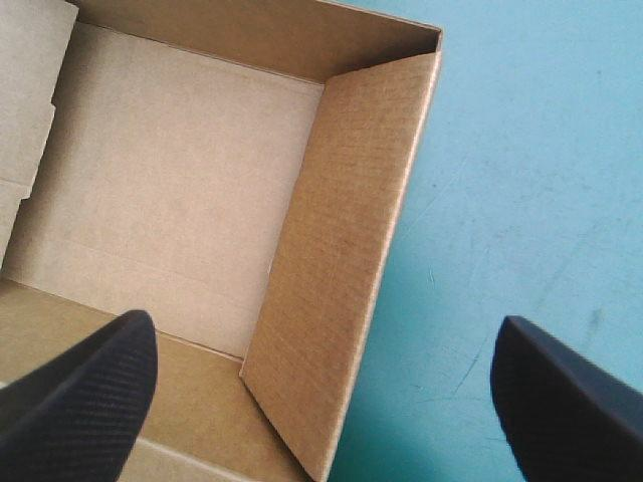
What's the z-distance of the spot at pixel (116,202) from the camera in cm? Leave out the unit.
32.5

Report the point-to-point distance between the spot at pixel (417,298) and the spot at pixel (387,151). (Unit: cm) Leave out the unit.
12.4

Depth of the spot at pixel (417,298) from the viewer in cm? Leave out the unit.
29.9

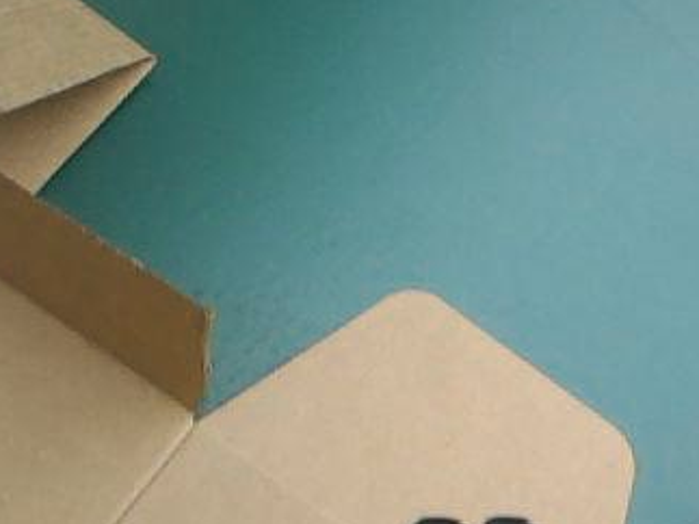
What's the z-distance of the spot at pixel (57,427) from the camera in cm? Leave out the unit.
39.2

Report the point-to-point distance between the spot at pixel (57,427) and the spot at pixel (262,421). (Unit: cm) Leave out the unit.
7.2

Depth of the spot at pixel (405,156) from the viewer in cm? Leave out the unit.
44.9

